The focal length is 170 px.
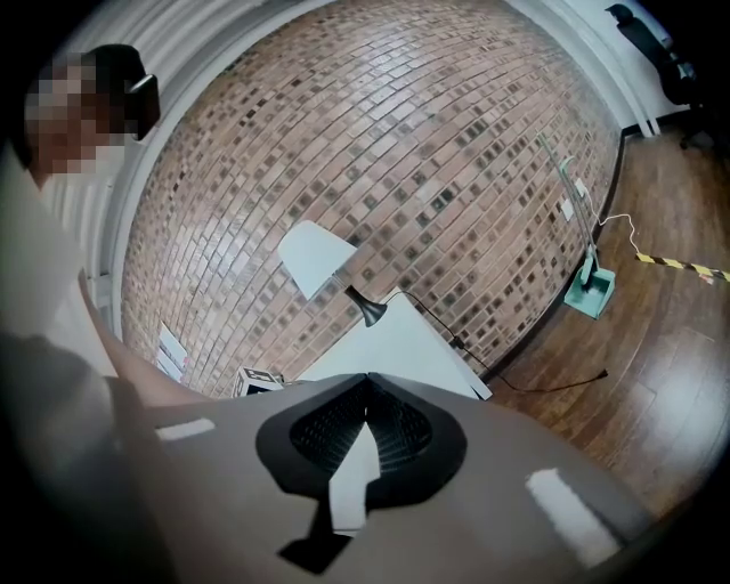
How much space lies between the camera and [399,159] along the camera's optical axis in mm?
536

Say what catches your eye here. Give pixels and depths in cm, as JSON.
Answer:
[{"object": "table", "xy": [399, 348], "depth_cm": 31.5}]

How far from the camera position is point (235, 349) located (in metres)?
0.744

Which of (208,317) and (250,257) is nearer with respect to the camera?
(250,257)

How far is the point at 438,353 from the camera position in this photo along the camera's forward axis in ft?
0.742

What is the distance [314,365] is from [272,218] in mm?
635

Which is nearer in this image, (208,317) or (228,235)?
(228,235)

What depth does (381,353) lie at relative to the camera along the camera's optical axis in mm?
355

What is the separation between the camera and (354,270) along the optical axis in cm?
63.7

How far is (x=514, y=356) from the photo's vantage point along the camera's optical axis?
2.308ft

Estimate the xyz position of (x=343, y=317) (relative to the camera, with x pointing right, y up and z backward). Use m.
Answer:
(-0.087, -0.116, -0.681)

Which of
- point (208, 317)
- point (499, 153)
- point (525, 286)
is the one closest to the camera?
point (499, 153)

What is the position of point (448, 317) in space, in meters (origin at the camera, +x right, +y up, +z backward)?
(0.345, -0.120, -0.664)

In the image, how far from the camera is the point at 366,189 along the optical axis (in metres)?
0.568

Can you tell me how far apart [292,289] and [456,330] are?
0.708 m

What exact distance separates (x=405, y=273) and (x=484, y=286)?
34.6 centimetres

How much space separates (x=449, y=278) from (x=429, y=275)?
0.086 metres

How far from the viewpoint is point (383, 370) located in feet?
0.977
